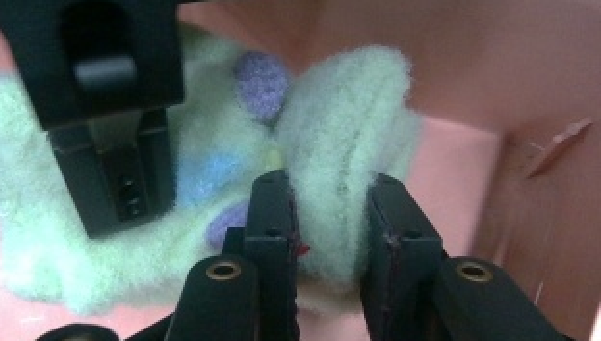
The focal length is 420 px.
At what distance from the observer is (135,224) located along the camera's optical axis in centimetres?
9.1

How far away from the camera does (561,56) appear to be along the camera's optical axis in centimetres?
11.0

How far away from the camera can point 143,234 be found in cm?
9.6

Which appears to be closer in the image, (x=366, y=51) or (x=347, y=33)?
(x=366, y=51)

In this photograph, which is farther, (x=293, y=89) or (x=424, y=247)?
(x=293, y=89)

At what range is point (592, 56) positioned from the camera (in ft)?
0.34

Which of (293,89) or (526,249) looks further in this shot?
(526,249)

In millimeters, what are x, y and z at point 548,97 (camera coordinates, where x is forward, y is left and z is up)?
(129, -74, 22)

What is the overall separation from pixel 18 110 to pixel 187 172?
45 mm

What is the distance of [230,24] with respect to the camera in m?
0.16

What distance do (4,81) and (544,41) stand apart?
0.13 meters

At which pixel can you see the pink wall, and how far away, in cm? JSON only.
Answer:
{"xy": [494, 78], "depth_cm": 13.1}

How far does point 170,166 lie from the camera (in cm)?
8.4

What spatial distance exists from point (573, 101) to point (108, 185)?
123 millimetres

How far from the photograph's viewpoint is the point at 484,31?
4.53 inches

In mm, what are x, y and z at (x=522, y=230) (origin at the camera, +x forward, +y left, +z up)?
(147, -77, -21)

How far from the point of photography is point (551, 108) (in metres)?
0.13

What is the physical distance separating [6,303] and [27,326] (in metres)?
0.02
